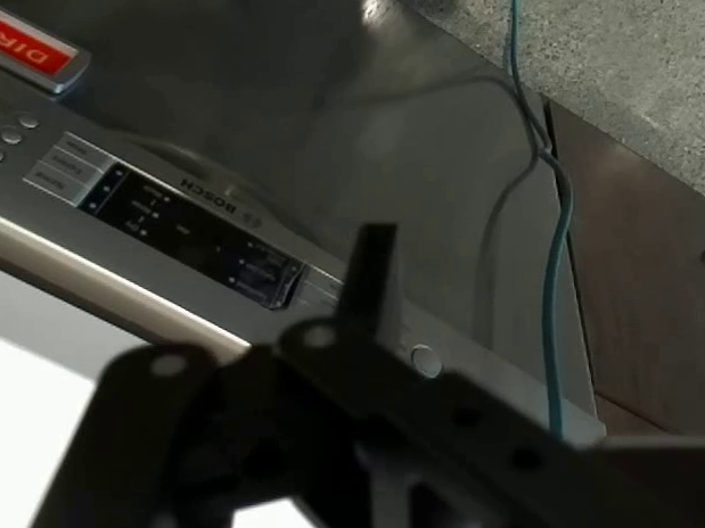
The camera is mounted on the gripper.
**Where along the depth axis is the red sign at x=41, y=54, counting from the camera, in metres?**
Estimated at 0.512 m.

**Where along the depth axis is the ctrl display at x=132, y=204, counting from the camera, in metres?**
Estimated at 0.448 m.

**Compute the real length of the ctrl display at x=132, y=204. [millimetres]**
around 119 mm

